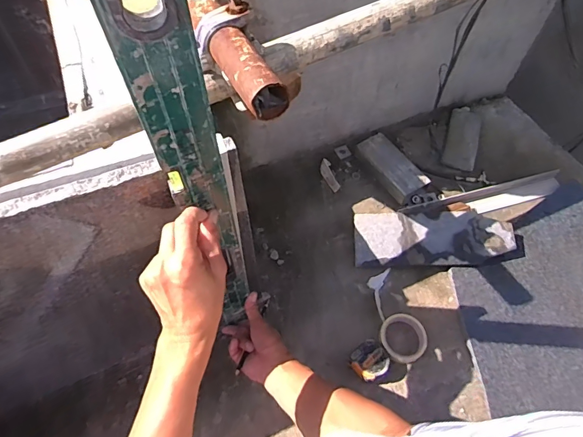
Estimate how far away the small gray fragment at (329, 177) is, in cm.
104.1
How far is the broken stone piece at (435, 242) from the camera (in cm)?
91.3
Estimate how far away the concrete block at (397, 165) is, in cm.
104.0
